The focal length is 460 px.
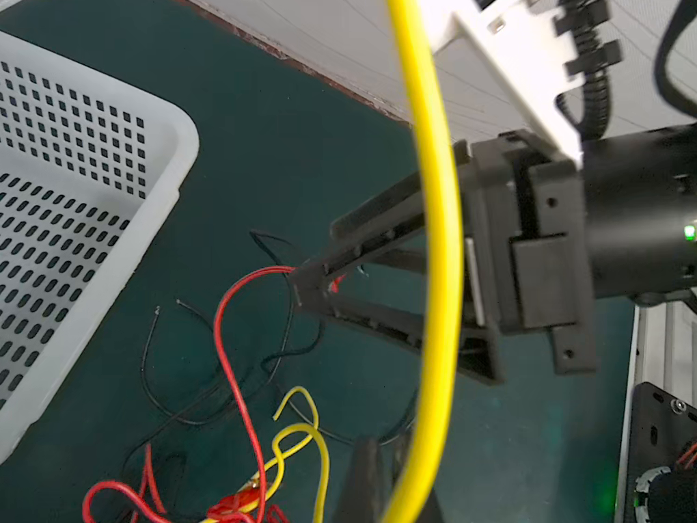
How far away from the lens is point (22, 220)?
1.258 ft

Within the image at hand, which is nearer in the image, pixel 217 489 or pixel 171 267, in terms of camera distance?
pixel 217 489

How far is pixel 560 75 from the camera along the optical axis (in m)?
0.147

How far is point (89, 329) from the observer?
264 millimetres

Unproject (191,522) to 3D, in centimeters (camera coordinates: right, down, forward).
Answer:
(-10.0, 15.6, 32.8)

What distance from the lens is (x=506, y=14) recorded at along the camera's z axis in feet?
0.465

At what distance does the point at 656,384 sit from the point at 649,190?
37.1cm

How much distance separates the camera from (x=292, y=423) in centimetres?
36.4

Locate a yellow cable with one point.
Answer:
(430, 166)

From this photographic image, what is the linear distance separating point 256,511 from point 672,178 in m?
0.299

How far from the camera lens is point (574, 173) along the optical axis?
122 mm

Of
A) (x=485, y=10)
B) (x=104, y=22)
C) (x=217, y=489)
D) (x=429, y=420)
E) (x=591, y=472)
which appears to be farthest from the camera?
(x=104, y=22)

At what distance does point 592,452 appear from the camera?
39.2cm

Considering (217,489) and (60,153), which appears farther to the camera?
(60,153)

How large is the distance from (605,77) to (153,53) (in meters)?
0.482

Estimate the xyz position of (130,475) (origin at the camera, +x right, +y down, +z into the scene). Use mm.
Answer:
(-142, 129, 333)

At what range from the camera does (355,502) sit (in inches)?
3.26
